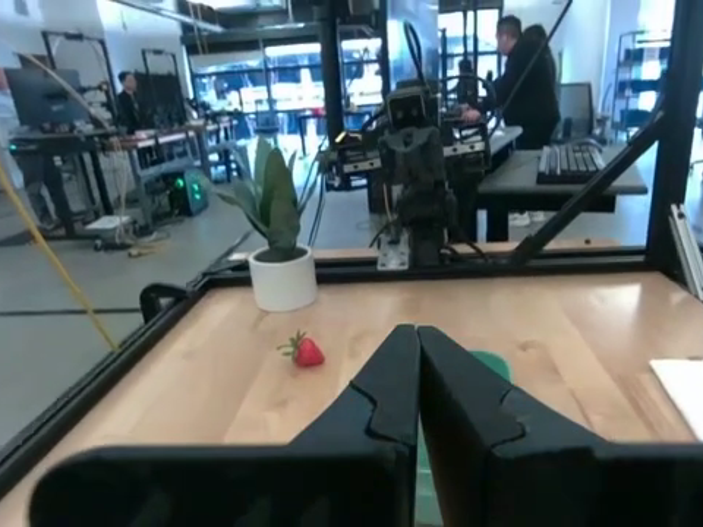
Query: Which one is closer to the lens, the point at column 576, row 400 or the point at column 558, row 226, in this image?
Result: point at column 576, row 400
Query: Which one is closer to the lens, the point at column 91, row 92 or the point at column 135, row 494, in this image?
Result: point at column 135, row 494
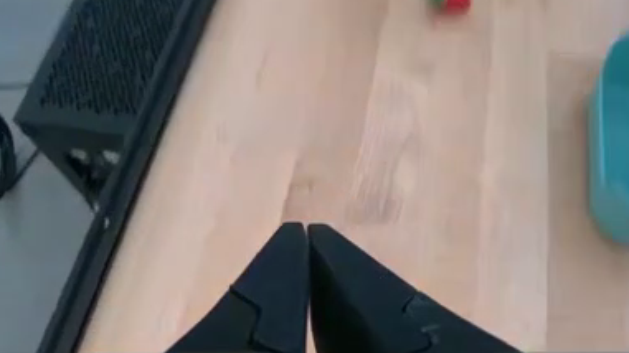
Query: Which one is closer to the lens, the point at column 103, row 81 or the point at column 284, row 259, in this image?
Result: point at column 284, row 259
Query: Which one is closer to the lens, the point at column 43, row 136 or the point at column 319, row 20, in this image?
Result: point at column 319, row 20
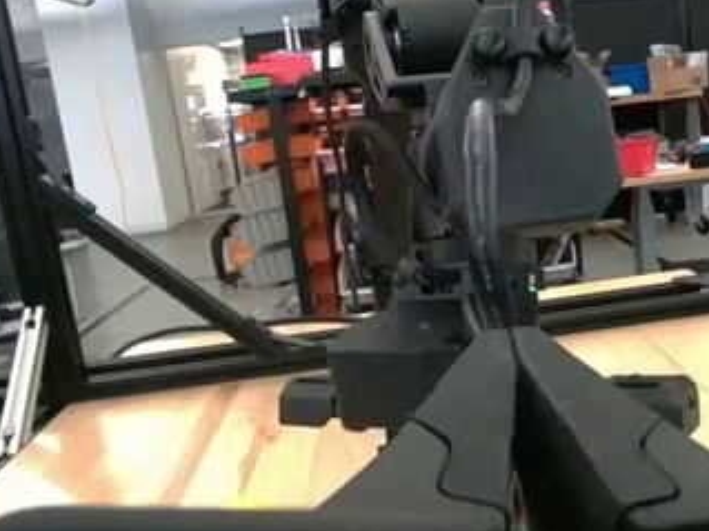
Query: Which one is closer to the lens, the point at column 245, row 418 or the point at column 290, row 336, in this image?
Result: point at column 245, row 418
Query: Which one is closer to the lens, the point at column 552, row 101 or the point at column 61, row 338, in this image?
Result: point at column 552, row 101
